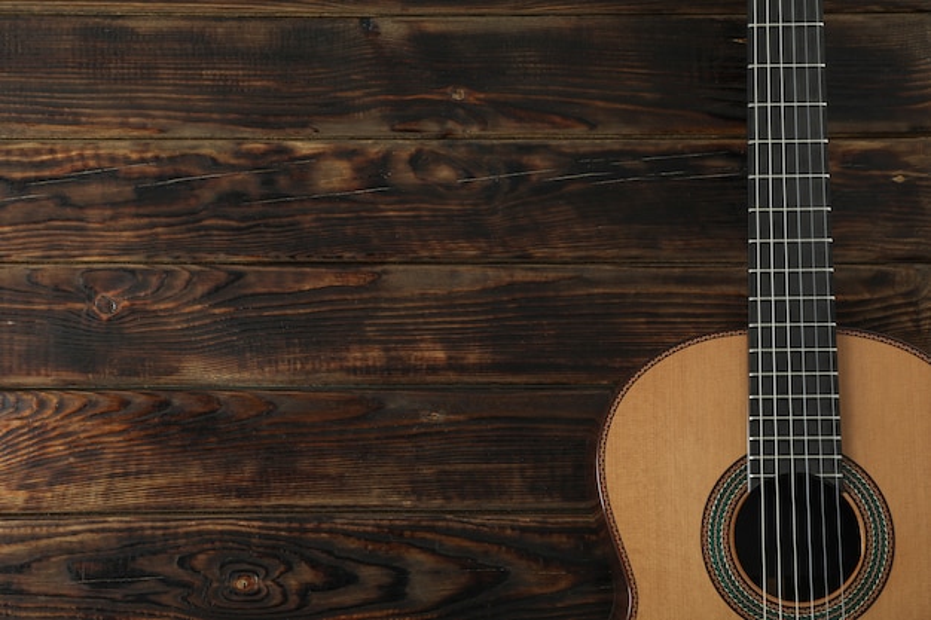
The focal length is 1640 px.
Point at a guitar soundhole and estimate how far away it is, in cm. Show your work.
Pixel: (797, 538)
Endpoints: (748, 494), (843, 583)
Span in the image = sqrt((843 - 748)**2 + (583 - 494)**2) = 130 px
Actual span ~ 9.0 cm
Depth = focal length * actual span / span in the image = 1640 * 9.0 / 130 = 113.5 cm
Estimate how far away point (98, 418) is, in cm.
126.3
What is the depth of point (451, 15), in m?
1.284
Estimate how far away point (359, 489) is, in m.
1.259
